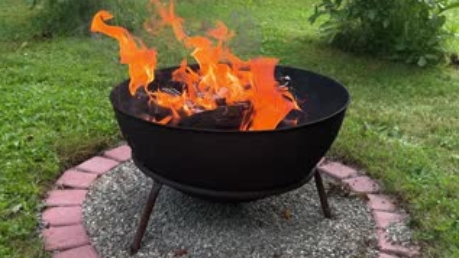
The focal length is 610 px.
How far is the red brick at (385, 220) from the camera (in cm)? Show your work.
Edge pixels: (374, 219), (402, 216)
Real size ≈ 11.1 cm
Apparent size = √((402 - 374)² + (219 - 216)²) = 28 px
Distance = focal length × real size / apparent size = 610 × 11.1 / 28 = 241.8 cm
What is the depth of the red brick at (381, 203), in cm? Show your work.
Edge pixels: (367, 202), (395, 205)
Real size ≈ 11.8 cm
Apparent size = √((395 - 367)² + (205 - 202)²) = 28 px
Distance = focal length × real size / apparent size = 610 × 11.8 / 28 = 257.1 cm
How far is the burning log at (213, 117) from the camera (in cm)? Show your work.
Edge pixels: (180, 119), (244, 116)
Real size ≈ 22.3 cm
Apparent size = √((244 - 180)² + (119 - 116)²) = 64 px
Distance = focal length × real size / apparent size = 610 × 22.3 / 64 = 212.5 cm
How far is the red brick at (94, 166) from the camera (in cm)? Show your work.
Edge pixels: (75, 167), (118, 163)
Real size ≈ 20.0 cm
Apparent size = √((118 - 75)² + (167 - 163)²) = 43 px
Distance = focal length × real size / apparent size = 610 × 20.0 / 43 = 283.7 cm
